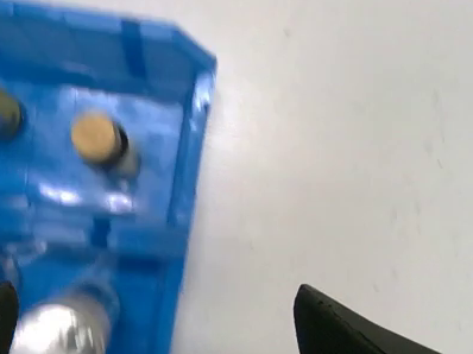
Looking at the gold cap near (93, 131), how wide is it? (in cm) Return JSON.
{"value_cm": 2.8}
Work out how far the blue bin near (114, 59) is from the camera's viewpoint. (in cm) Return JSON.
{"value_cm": 37.9}
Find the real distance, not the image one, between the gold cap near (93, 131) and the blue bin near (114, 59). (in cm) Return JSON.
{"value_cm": 12.7}
